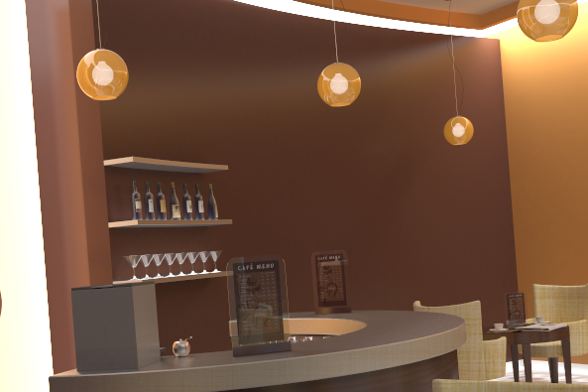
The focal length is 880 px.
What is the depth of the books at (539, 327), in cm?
780.1
